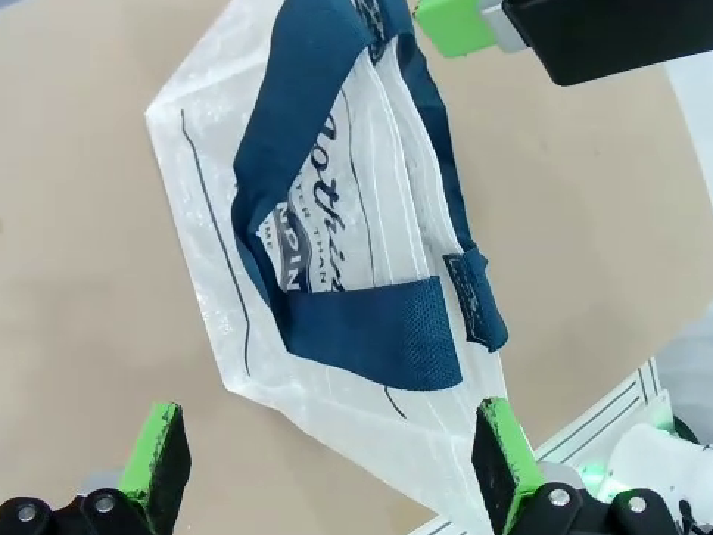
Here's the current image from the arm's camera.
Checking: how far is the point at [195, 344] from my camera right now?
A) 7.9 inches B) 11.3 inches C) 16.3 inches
C) 16.3 inches
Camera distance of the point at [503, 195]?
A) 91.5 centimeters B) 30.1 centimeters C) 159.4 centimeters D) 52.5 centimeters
D) 52.5 centimeters
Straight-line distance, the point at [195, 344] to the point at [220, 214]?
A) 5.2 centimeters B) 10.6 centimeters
B) 10.6 centimeters
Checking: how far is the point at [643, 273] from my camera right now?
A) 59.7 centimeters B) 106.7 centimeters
A) 59.7 centimeters
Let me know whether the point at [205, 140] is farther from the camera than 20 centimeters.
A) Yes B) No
A) Yes
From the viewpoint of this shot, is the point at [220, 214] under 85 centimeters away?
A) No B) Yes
B) Yes
